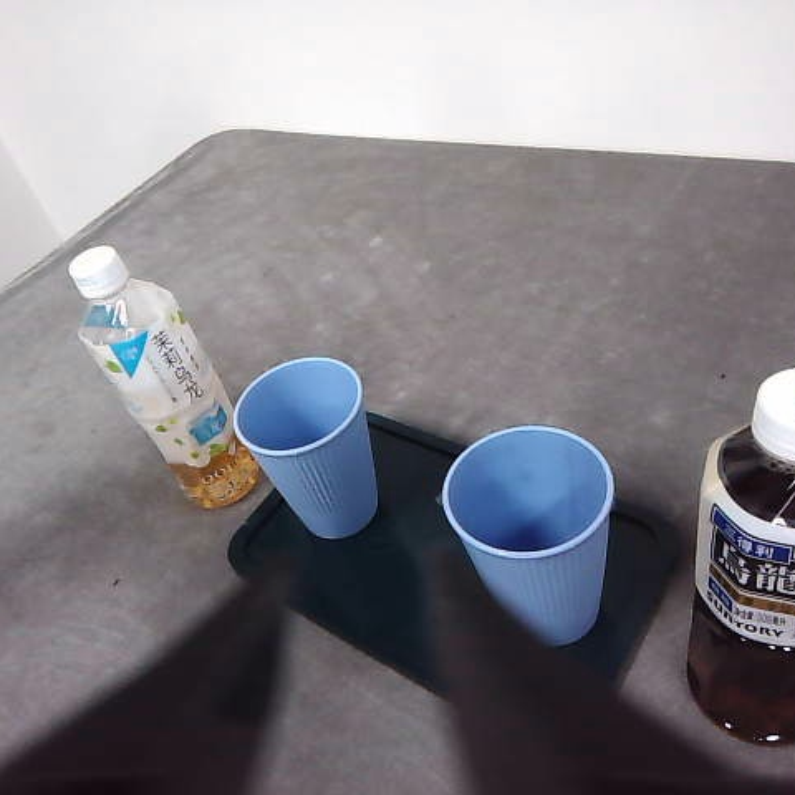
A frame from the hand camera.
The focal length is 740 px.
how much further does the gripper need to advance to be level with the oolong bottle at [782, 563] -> about 11.0 centimeters
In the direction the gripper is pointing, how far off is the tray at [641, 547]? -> about 28.3 centimeters
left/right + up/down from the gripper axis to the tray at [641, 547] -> right: 17.2 centimeters; down: 17.7 centimeters
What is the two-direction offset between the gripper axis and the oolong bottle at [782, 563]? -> right: 14.2 centimeters; down: 7.2 centimeters
